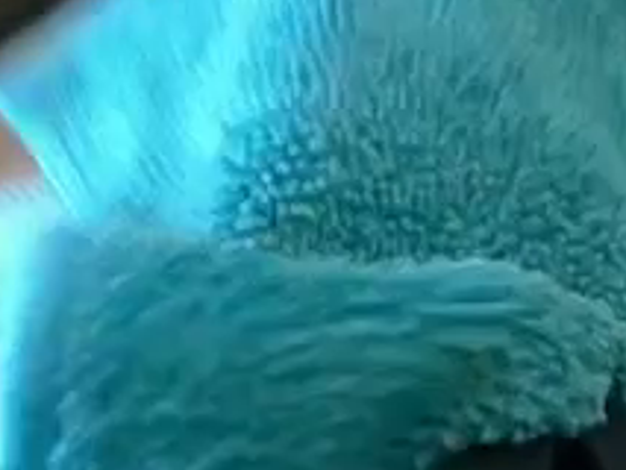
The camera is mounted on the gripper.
Prompt: how far away is the surface at [580, 383] from the camera in this shot
(Unit: centimeters)
Response: Around 8.9 centimeters.

Prompt: How far away does the surface at [210, 462] sit from the point where this was shot (centimeters)?
Response: About 9.7 centimeters from the camera.

Prompt: Are the camera and the surface at [213, 433] separated by more than 15 centimeters? Write 1 for yes and 0 for no.
Response: 0

Prompt: Say whether the surface at [124, 418] is located less than 5 centimeters from the camera that shot this. Write 1 for yes and 0 for no.
Response: 0

Prompt: From the camera's point of view, is the surface at [333, 453] more than 18 centimeters away? Write 1 for yes and 0 for no.
Response: 0

Prompt: what is distance between the surface at [213, 433] and the surface at [580, 383]
(Unit: centimeters)
Response: About 3.7 centimeters.

